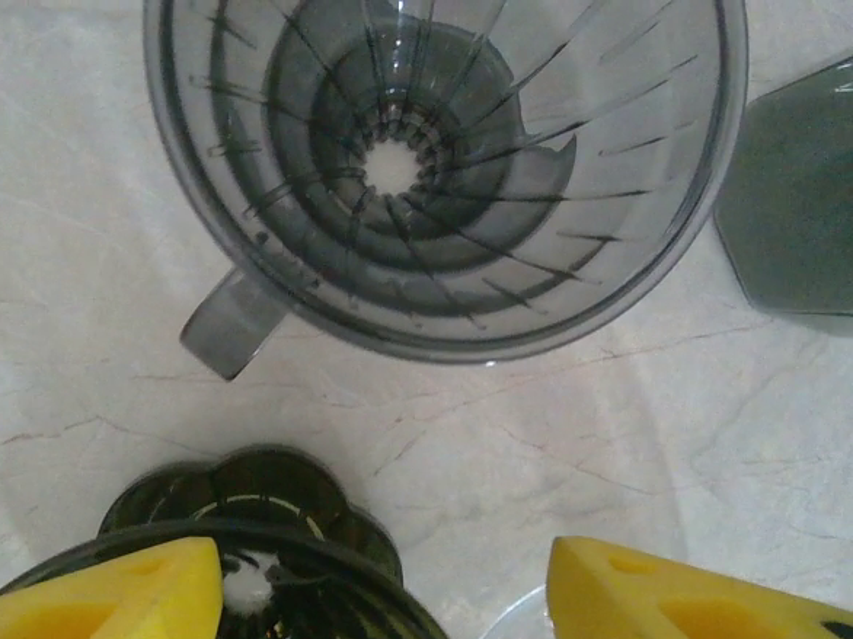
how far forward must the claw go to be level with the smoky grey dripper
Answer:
Around 10.7 centimetres
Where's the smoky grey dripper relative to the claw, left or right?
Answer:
Right
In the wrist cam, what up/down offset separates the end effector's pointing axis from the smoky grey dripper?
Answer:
Up 4.9 centimetres
